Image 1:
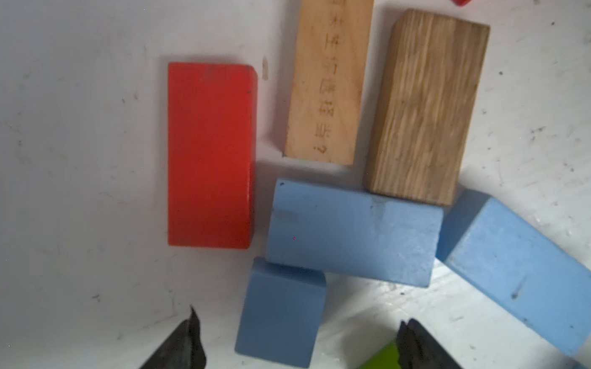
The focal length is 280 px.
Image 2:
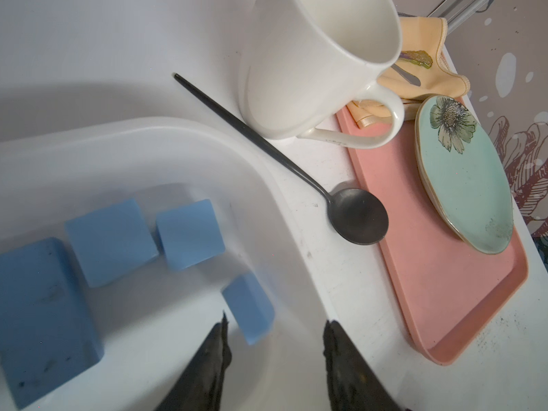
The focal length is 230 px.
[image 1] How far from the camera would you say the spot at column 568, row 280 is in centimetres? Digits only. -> 10.3
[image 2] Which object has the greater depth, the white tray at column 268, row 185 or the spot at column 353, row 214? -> spot at column 353, row 214
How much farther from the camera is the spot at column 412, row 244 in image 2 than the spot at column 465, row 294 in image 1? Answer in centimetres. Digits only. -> 12.5
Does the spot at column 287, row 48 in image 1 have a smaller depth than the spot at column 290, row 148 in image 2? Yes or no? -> Yes.
